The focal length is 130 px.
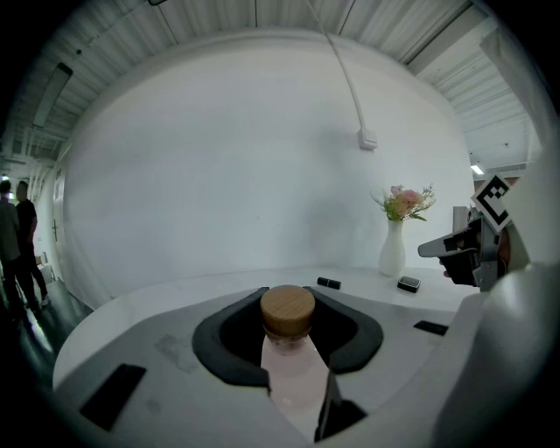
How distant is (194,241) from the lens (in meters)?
0.49

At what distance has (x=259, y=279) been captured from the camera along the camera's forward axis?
1.438 feet

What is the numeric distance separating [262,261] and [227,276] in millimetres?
148

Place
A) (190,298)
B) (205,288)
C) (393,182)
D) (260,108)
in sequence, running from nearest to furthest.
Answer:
(190,298) < (205,288) < (260,108) < (393,182)

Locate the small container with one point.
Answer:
[288,350]

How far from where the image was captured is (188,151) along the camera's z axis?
1.503 feet

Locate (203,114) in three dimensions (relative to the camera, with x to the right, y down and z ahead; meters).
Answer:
(-0.359, -0.504, 0.447)

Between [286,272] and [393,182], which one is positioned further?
[393,182]

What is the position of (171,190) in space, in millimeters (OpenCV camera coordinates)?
(-481, -146, 465)

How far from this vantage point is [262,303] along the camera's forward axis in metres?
0.08

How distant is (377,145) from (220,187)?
0.72m

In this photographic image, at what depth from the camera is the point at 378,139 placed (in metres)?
0.51

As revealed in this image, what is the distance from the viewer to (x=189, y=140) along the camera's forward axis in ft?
1.49

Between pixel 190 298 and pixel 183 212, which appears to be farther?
pixel 183 212

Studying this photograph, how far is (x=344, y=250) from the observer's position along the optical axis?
53.3 cm

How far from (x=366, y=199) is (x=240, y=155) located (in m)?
0.57

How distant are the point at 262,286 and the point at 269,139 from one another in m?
0.55

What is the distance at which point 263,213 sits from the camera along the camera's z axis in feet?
1.65
